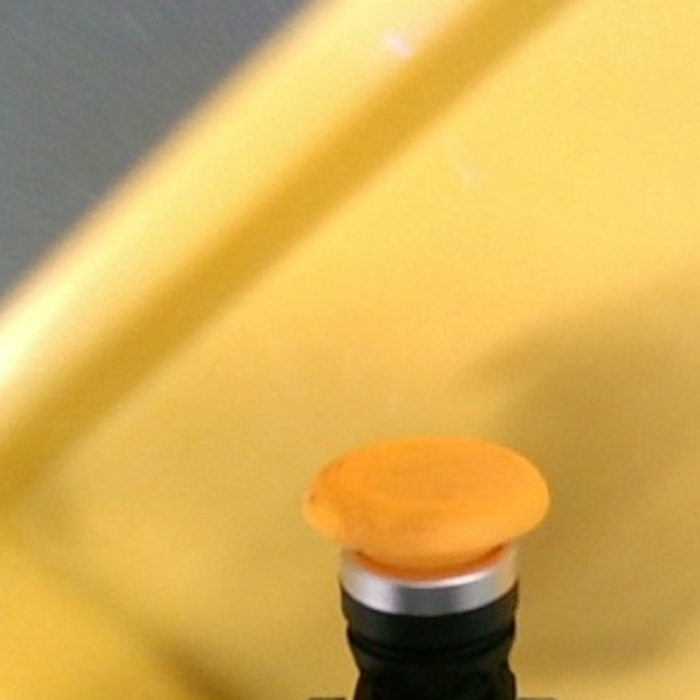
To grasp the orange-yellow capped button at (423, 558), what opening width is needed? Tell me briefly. Approximately 38 millimetres.
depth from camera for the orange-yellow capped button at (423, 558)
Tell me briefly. 134 millimetres.
